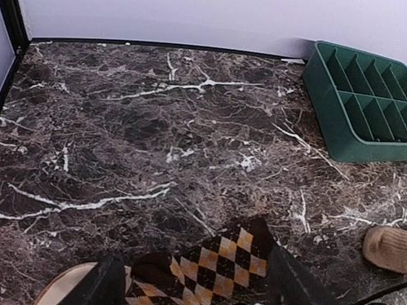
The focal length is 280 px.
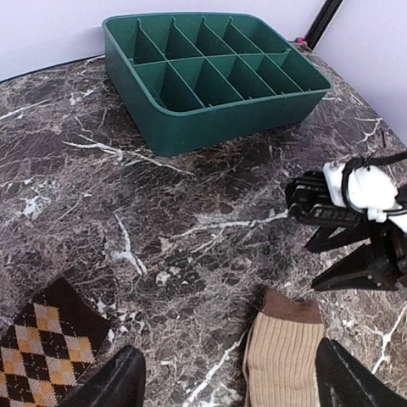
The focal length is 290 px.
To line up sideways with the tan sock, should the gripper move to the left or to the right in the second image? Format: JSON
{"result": "right"}

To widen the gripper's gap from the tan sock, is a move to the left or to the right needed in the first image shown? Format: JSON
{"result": "left"}

